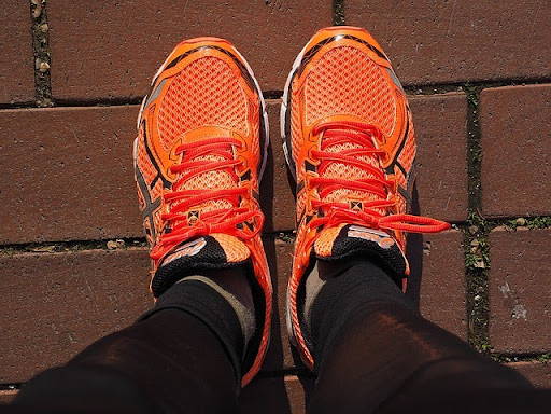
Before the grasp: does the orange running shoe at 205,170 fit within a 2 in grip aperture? No.
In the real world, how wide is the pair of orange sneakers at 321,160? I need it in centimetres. 21.0 cm.
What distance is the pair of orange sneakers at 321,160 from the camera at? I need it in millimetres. 672 mm.
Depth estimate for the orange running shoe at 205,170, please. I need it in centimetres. 67.0 cm.
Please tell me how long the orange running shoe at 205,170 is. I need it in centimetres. 25.9 cm.
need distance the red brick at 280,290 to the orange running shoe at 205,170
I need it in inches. 4.2 in.
